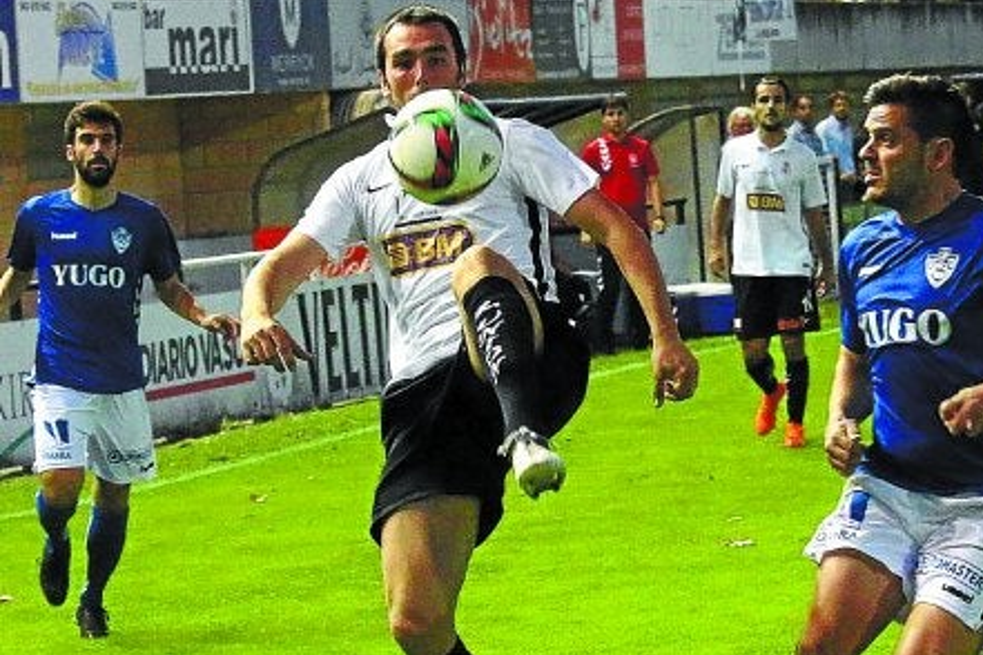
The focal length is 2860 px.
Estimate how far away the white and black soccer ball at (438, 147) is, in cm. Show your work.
Edge pixels: (386, 147), (504, 147)
True size ≈ 29.2 cm
Apparent size = 504 - 386 = 118 px
Depth = focal length * true size / apparent size = 2860 * 29.2 / 118 = 707.7 cm
